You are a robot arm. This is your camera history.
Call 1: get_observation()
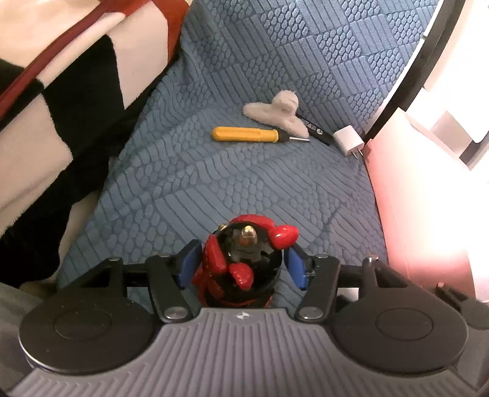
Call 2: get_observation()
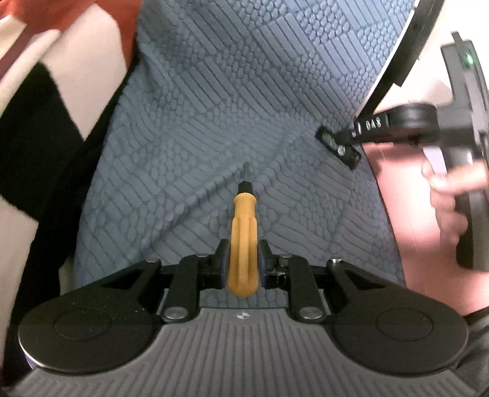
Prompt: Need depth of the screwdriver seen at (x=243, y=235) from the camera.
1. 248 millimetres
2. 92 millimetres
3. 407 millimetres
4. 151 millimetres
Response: 4.

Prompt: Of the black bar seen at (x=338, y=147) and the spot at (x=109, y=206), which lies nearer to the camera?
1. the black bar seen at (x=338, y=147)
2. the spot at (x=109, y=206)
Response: 2.

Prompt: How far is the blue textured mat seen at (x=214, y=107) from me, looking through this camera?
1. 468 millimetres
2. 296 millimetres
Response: 2.

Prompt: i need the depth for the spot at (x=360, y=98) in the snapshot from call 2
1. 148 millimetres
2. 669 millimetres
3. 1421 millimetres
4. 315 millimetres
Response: 4.

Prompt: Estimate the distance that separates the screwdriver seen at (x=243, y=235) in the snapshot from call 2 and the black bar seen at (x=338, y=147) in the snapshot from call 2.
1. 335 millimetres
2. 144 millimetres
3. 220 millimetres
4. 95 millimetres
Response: 3.

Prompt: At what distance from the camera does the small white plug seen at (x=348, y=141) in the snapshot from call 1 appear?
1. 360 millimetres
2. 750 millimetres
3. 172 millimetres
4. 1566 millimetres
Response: 1.

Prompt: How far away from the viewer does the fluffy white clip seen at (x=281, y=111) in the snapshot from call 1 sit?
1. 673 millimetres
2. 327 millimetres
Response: 2.

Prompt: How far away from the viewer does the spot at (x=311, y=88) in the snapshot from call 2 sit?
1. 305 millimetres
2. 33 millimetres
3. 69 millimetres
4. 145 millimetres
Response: 1.

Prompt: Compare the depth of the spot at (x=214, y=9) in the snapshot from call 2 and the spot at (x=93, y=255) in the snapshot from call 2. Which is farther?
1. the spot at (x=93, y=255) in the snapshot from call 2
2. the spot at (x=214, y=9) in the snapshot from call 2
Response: 2.

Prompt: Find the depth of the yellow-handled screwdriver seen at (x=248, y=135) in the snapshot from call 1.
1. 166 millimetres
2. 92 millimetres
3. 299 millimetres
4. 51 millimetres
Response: 3.

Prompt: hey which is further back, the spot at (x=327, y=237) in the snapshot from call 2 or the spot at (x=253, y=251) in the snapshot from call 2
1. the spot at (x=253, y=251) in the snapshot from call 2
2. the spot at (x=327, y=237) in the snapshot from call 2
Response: 2.

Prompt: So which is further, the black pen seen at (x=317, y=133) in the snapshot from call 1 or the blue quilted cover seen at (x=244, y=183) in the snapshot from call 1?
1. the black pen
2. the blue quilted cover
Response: 1.

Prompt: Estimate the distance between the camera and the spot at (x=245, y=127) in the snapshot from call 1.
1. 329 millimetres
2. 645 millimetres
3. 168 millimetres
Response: 1.

